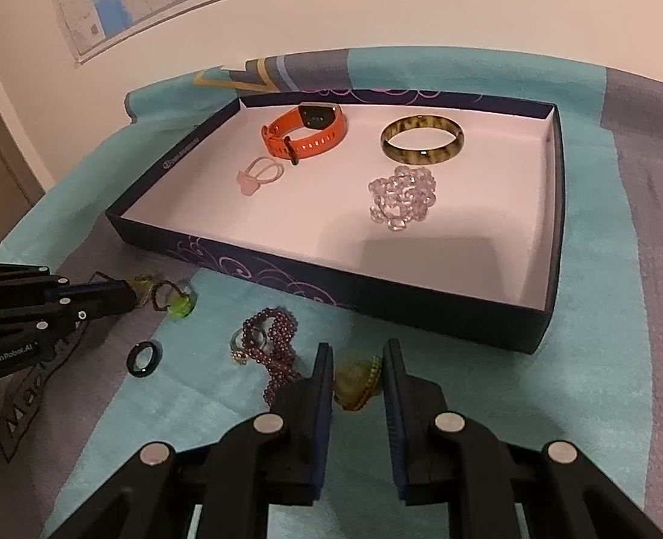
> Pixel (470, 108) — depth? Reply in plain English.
I'd estimate 0.250 m.
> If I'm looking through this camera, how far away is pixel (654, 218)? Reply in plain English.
0.162 m from the camera.
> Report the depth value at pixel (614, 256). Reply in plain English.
Close to 0.157 m.
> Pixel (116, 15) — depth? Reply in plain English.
It's about 0.432 m away.
